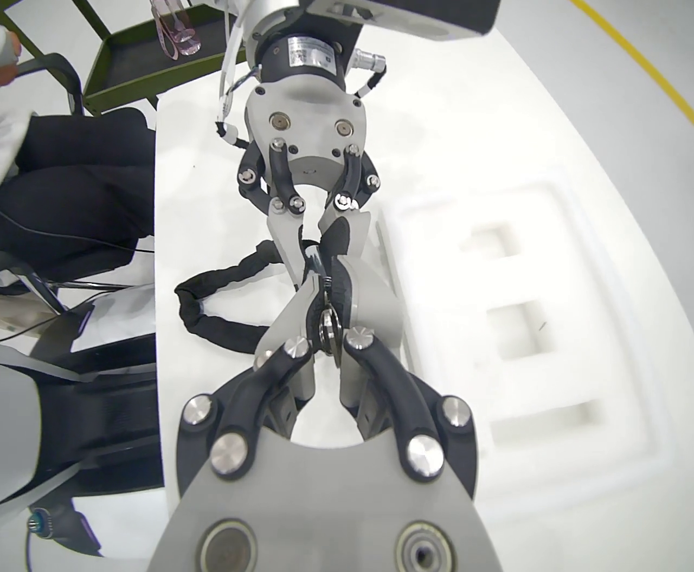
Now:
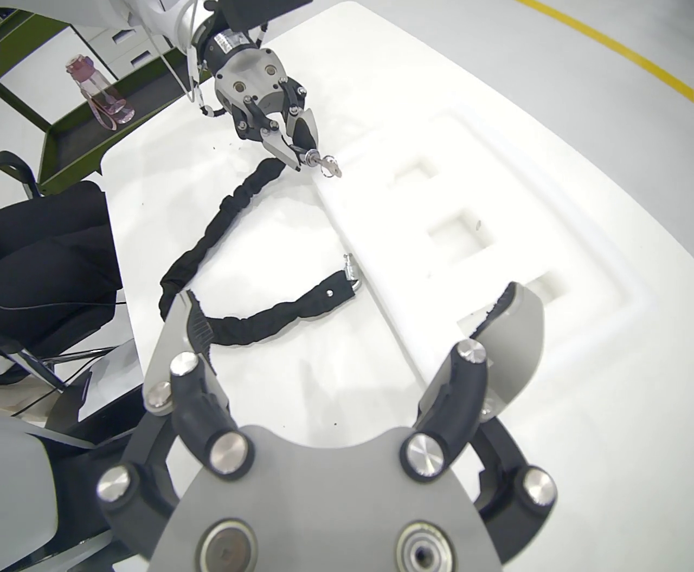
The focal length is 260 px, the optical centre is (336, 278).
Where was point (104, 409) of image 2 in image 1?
[100, 348]
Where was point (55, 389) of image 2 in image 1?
[53, 310]
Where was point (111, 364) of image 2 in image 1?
[116, 305]
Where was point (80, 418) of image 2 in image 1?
[73, 349]
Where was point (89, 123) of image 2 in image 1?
[151, 44]
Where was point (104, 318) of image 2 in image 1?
[121, 261]
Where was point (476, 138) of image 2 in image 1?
[569, 226]
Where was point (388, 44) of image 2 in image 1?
[501, 74]
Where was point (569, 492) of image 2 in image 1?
out of view
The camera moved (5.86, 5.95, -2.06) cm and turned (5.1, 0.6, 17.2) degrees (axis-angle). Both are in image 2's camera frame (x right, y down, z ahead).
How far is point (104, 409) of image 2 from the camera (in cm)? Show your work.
In image 1: (100, 348)
Lens distortion: too large to triangulate
Estimated depth ≈ 55.9 cm
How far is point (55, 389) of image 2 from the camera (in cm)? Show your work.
In image 1: (53, 310)
Lens distortion: too large to triangulate
Estimated depth ≈ 61.6 cm
